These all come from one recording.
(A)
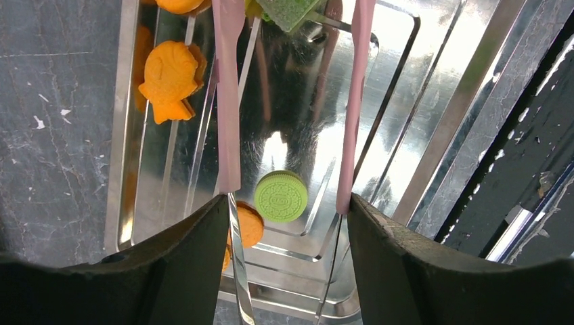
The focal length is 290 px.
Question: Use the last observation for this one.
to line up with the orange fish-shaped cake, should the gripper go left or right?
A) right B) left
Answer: B

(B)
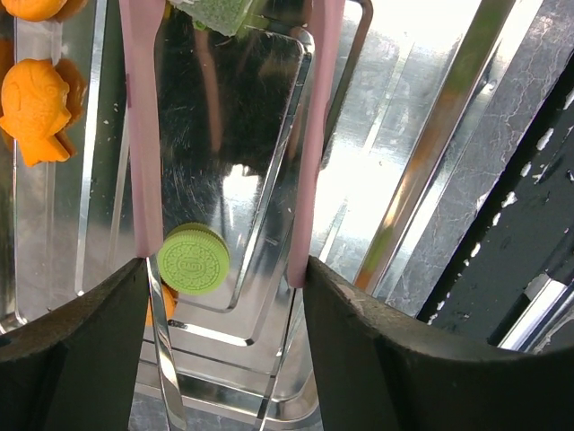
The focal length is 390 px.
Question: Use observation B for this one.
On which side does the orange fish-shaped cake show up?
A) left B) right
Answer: A

